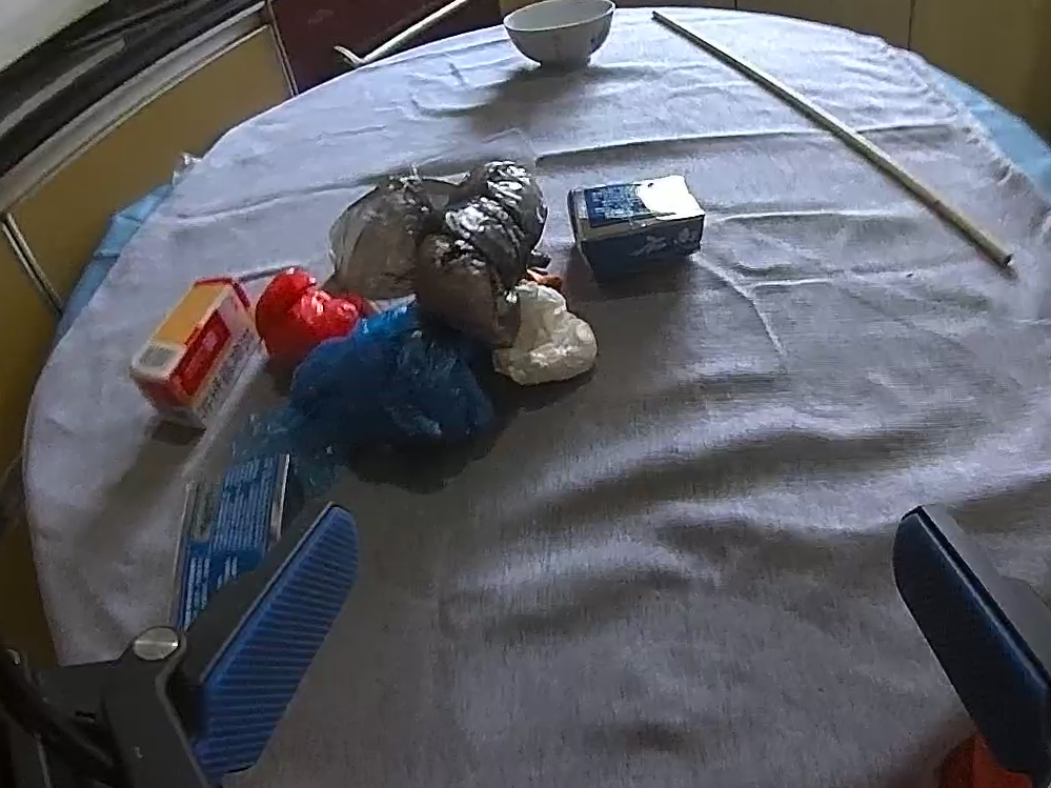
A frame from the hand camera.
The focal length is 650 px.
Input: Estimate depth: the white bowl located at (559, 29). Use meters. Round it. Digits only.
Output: 0.58
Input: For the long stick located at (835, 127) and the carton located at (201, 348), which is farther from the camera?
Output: long stick
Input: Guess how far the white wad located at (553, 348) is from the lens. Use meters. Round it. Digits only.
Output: 0.31
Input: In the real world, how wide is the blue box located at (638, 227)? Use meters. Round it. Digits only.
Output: 0.07
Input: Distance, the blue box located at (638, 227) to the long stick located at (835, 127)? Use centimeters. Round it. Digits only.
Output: 24
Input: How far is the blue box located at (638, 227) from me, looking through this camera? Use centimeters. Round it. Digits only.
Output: 35
